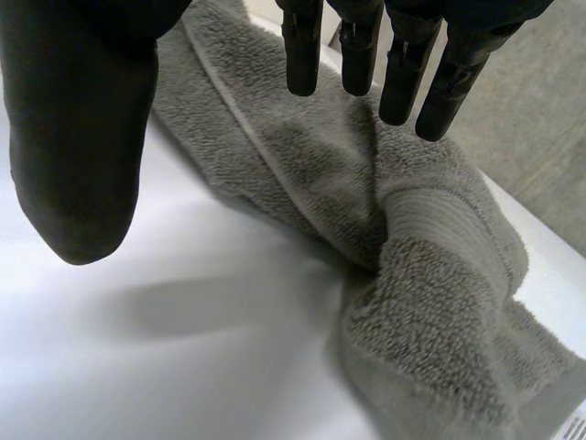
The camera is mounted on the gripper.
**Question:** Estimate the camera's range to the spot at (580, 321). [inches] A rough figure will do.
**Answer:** 15 inches

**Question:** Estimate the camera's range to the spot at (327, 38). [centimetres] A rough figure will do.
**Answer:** 88 centimetres

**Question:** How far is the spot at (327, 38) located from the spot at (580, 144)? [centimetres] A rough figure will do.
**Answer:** 59 centimetres

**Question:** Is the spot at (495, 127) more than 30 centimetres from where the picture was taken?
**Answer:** Yes

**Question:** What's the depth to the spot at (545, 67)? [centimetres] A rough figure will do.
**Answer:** 56 centimetres

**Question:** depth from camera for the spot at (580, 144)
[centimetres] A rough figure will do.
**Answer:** 53 centimetres

